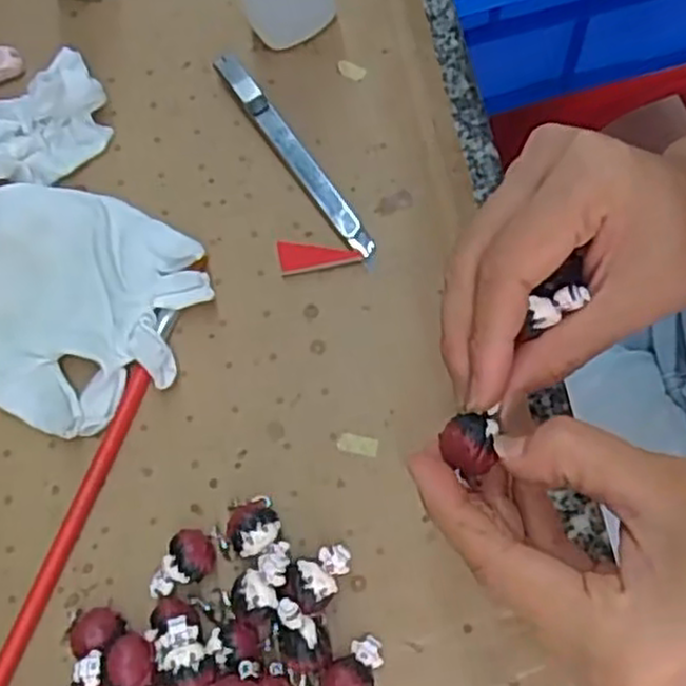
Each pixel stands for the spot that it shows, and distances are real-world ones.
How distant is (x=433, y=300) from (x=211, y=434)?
0.11 m

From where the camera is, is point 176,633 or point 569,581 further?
point 176,633

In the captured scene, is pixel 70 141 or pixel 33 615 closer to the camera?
pixel 33 615

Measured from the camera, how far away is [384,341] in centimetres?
35.4

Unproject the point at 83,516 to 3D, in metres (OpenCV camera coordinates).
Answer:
(-0.108, 0.072, 0.343)

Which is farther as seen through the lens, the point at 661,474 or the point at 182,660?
the point at 182,660

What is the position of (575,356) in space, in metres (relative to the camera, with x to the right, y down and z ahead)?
(0.075, 0.004, 0.256)

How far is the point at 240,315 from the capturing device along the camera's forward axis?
36.4 cm

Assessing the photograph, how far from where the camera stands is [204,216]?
0.38 meters

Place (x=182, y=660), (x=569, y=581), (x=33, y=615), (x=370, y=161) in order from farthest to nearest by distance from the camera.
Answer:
1. (x=370, y=161)
2. (x=33, y=615)
3. (x=182, y=660)
4. (x=569, y=581)

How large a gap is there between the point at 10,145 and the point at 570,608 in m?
0.32

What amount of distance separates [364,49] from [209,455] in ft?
0.70

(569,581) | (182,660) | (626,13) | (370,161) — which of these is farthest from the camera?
(626,13)

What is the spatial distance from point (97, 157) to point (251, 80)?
84 millimetres

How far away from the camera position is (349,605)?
0.32 m

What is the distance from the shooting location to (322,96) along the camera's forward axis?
392 mm

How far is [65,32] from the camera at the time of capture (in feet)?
1.39

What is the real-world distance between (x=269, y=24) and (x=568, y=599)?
0.986ft

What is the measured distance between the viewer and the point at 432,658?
1.027 ft

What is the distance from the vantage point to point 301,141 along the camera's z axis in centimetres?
37.9

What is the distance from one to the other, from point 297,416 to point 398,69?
0.18 meters

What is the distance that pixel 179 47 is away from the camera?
40.9cm

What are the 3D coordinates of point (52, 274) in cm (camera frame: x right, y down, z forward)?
(-12.9, -3.1, 36.3)
